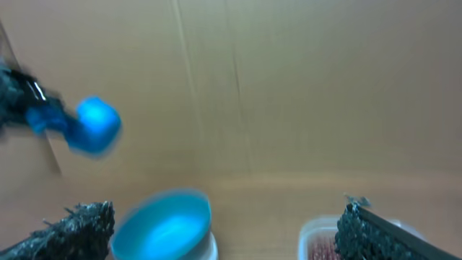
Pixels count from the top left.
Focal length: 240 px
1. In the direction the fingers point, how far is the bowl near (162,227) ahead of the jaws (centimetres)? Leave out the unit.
26.9
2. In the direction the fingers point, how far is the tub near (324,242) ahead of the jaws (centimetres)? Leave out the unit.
19.1
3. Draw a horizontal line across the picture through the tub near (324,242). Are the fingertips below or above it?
above
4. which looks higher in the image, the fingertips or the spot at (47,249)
the fingertips
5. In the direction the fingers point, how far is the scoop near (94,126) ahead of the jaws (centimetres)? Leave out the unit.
23.8
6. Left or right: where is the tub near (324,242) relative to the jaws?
right
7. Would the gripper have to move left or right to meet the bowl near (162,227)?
left
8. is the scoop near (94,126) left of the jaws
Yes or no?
yes
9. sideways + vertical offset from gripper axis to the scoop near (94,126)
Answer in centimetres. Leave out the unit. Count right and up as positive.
-19.9, -6.7
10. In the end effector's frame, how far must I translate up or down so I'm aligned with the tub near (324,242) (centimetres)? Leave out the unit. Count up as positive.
-24.6
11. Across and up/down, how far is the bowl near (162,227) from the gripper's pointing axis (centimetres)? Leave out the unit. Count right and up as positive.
-13.6, -30.2
